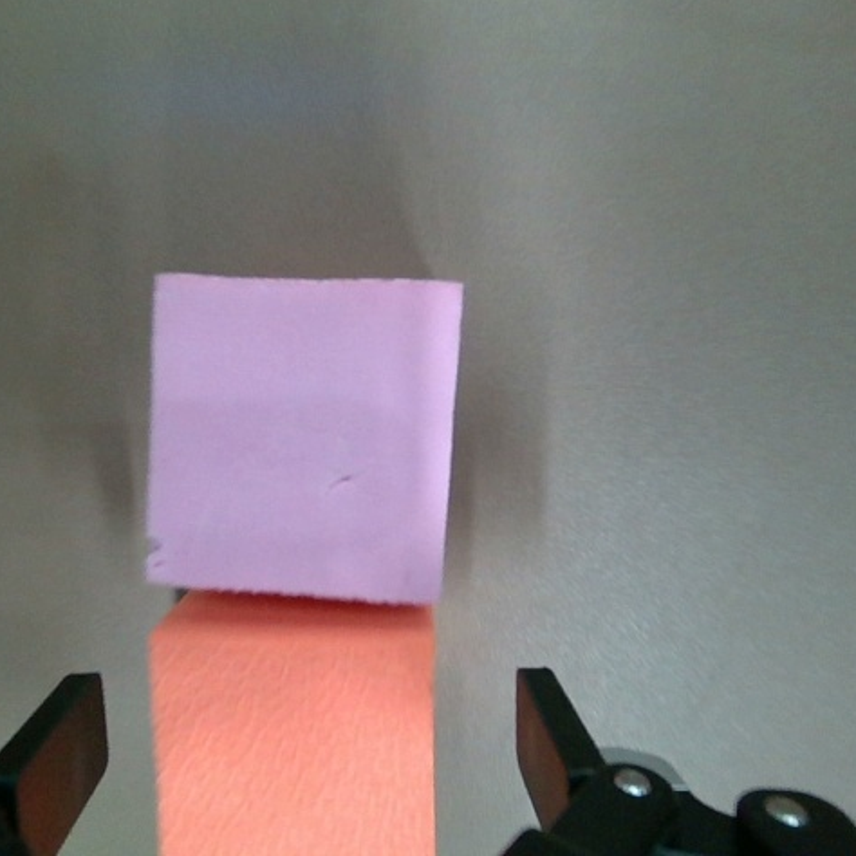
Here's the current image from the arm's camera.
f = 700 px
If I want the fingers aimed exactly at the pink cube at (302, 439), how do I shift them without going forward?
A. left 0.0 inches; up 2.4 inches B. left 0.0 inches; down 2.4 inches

A

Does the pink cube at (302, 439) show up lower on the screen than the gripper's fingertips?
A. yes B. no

B

